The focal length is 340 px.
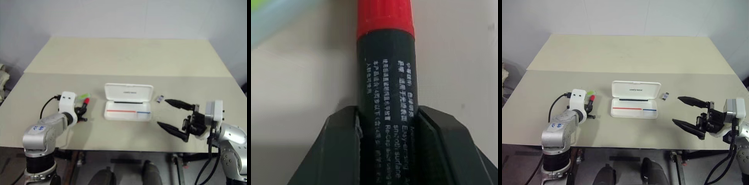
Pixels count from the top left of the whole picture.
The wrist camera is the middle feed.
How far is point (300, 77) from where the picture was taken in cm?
10.8

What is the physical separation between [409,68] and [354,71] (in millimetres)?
23

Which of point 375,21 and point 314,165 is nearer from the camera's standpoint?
point 314,165

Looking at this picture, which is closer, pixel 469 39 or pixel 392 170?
pixel 392 170

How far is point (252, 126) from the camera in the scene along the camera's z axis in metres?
0.10

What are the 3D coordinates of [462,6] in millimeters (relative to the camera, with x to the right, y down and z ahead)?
(32, -31, 120)

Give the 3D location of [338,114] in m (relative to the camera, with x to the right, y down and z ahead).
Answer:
(-0.010, 0.006, 0.091)

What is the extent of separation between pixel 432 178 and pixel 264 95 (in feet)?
0.19

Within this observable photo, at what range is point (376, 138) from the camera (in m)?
0.09

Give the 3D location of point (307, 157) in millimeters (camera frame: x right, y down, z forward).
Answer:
(-15, 14, 72)

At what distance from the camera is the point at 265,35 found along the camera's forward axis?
0.11 meters

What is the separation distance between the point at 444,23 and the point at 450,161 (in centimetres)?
6.3

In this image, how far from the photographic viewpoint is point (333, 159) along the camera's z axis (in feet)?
0.23

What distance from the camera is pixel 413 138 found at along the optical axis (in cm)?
8.9

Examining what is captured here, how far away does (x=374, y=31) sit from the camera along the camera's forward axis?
97mm

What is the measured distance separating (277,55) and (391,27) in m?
0.04

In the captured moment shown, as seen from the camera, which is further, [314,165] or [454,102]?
[454,102]

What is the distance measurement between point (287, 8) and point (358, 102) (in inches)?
1.55

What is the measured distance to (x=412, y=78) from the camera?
96 millimetres

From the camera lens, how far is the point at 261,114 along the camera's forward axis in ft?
0.34
